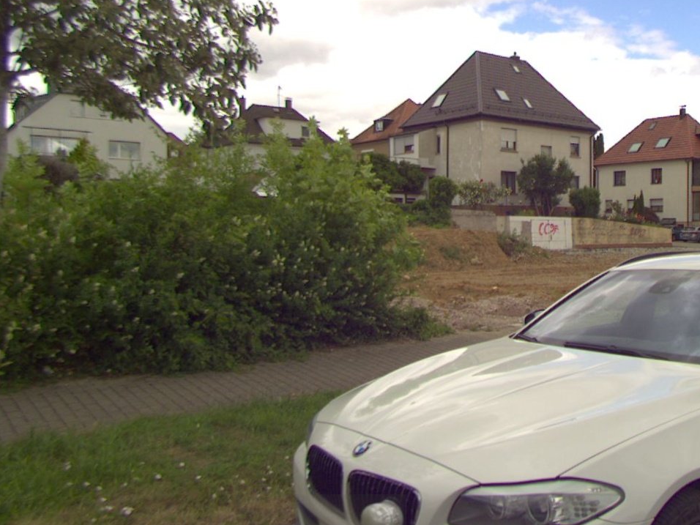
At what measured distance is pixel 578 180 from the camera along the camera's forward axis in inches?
2012

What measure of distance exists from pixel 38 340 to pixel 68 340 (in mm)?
236

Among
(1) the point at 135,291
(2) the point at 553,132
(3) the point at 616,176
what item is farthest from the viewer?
(3) the point at 616,176

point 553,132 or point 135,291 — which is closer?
point 135,291

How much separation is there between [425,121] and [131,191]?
44.8 meters

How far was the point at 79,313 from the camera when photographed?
288 inches

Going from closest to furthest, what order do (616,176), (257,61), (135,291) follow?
(257,61) → (135,291) → (616,176)

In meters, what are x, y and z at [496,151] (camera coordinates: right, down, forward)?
(9.61, -6.99, 46.72)

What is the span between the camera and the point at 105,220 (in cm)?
751

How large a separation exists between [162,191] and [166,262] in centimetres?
75

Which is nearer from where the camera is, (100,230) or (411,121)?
(100,230)

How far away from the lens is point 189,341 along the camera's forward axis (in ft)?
24.2

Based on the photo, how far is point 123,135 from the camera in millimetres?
58045

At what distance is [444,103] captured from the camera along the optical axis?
50080 millimetres

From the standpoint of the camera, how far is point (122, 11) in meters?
3.87

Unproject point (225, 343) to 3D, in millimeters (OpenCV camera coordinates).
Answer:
(-1211, 775, 7703)

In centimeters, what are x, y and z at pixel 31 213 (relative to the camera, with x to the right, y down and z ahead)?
(-294, -45, 750)

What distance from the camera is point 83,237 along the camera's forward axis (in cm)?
739

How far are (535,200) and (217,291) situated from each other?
132 feet

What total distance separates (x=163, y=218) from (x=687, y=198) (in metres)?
65.8

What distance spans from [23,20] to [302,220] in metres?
4.21

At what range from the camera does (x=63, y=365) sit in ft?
24.4

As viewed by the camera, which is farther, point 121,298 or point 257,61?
point 121,298
